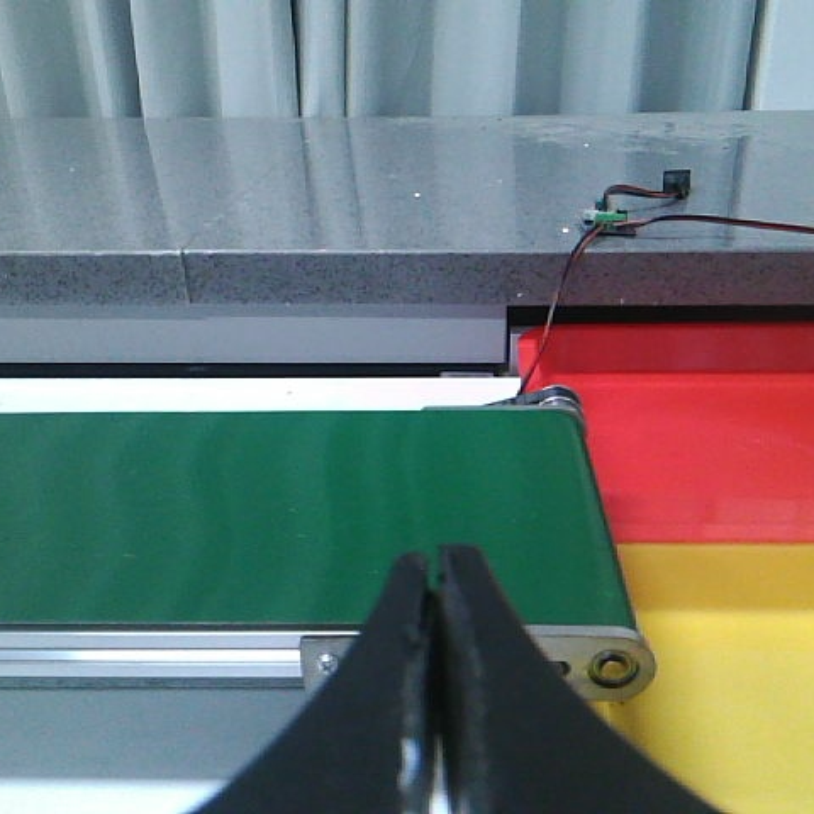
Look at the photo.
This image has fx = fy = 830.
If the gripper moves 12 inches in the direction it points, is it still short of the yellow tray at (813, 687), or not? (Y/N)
N.
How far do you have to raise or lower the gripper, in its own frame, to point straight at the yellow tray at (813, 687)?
Down 15.7 centimetres.
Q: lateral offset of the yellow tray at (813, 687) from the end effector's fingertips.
Right 14.7 centimetres.
